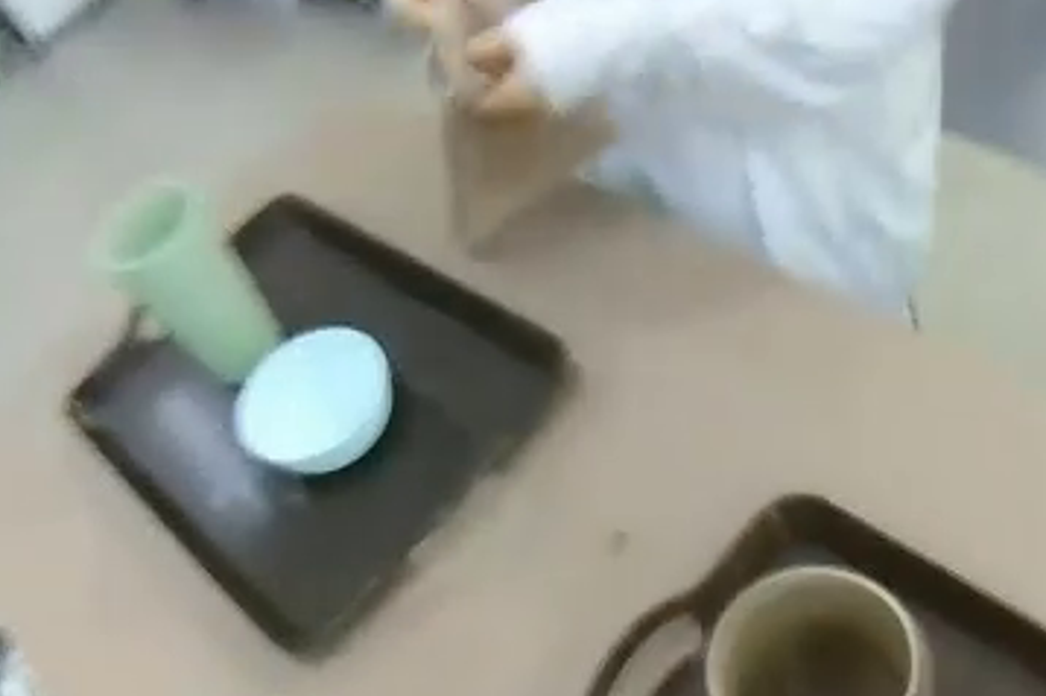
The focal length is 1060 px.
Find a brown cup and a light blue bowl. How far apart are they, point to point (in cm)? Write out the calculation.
Brown cup: at (819, 671), depth ≈ 53.8 cm
Light blue bowl: at (314, 407), depth ≈ 78.2 cm
Gap across the image ≈ 35.5 cm
Depth gap = 78.2 - 53.8 = 24.4 cm
Total distance = √(gap across the image² + depth gap²) = √(35.5² + 24.4²) = 43.1 cm
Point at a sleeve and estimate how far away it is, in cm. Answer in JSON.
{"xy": [802, 27], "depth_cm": 60.0}
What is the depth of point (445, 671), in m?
0.67
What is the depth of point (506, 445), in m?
0.75
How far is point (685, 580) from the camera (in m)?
0.65
